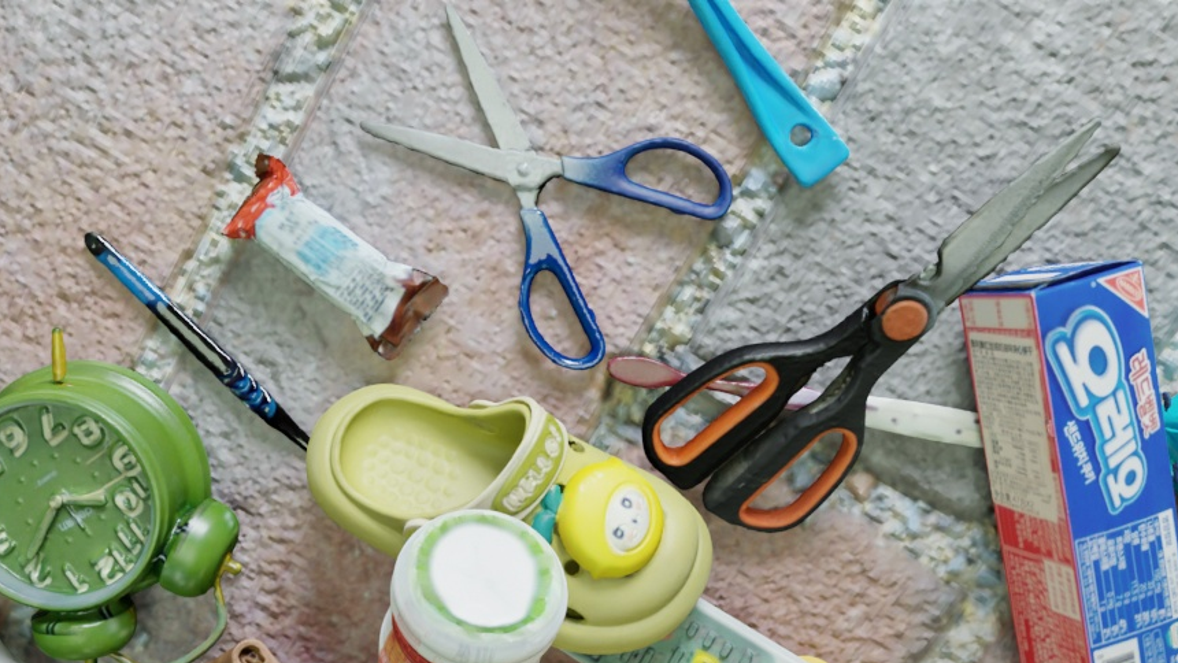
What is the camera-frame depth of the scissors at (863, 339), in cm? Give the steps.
Edge pixels: (649, 462), (1119, 149)
Actual size across the view ≈ 24.2 cm
Size in pixels = sqrt((1119 - 649)^2 + (462 - 149)^2) = 565 px
Focal length ≈ 1260 px
Distance = focal length * actual size / size in pixels = 1260 * 24.2 / 565 = 54.0 cm
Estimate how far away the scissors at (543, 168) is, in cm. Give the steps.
Edge pixels: (447, 5), (700, 218)
Actual size across the view ≈ 14.8 cm
Size in pixels = sqrt((700 - 447)^2 + (218 - 5)^2) = 331 px
Distance = focal length * actual size / size in pixels = 1260 * 14.8 / 331 = 56.3 cm
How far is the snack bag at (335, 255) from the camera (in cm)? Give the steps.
Edge pixels: (247, 196), (420, 325)
Actual size across the view ≈ 9.8 cm
Size in pixels = sqrt((420 - 247)^2 + (325 - 196)^2) = 216 px
Distance = focal length * actual size / size in pixels = 1260 * 9.8 / 216 = 57.2 cm
